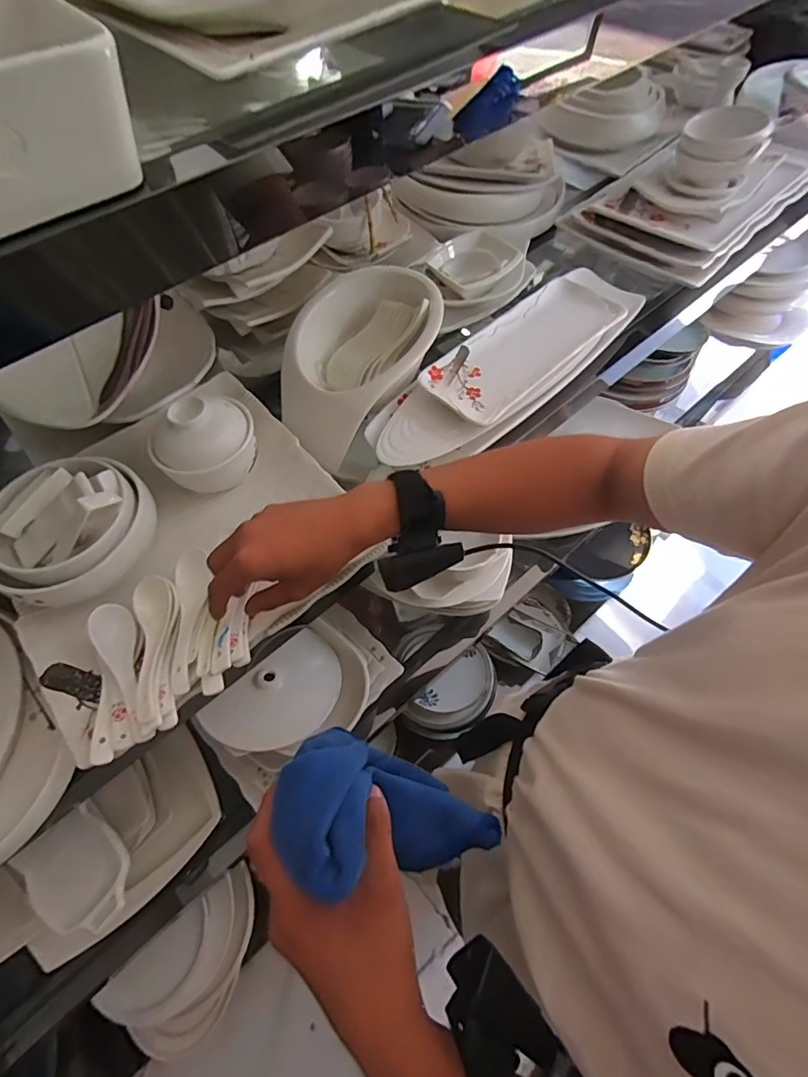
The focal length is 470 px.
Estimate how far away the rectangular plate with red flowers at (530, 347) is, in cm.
62.5
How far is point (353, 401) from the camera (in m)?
0.587
